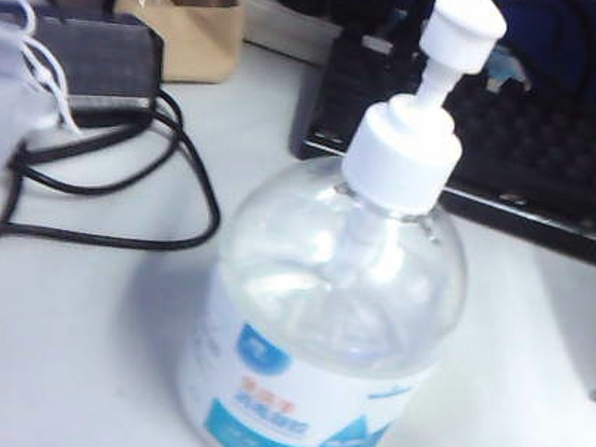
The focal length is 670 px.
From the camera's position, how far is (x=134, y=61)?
0.354 m

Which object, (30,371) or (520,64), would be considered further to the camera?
(520,64)

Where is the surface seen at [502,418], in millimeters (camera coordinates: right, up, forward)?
(91, -87, 293)

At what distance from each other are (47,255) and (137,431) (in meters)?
0.090

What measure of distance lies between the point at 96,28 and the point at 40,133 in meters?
0.059

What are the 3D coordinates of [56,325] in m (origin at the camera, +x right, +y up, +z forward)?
(-0.091, -0.039, 0.261)

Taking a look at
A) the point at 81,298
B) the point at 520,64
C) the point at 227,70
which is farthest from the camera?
the point at 520,64

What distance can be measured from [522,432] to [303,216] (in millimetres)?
162

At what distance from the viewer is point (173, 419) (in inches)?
9.62

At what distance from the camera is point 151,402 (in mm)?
247

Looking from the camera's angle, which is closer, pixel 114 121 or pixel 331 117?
pixel 114 121

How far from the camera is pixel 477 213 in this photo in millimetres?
408

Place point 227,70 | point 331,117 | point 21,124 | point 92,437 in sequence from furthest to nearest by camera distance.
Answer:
point 227,70
point 331,117
point 21,124
point 92,437

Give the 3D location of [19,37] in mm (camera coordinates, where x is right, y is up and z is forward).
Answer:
(-118, 79, 294)

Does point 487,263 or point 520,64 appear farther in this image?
point 520,64

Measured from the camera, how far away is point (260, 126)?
41.9cm

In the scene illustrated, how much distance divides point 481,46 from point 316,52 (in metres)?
0.346

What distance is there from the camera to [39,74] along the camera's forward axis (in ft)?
0.992

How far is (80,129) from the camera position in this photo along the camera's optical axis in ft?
1.153

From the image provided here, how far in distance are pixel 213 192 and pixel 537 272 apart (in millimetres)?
197

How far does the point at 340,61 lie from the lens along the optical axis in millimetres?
444

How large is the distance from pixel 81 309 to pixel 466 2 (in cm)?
18.6

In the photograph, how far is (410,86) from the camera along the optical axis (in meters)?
0.439
